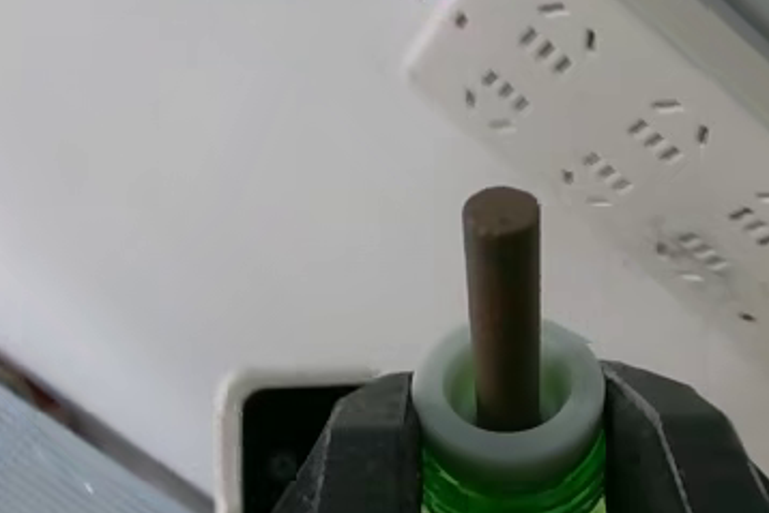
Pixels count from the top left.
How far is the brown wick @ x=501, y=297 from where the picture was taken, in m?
I'd estimate 0.08 m.
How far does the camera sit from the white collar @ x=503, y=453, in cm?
It's 8 cm away.
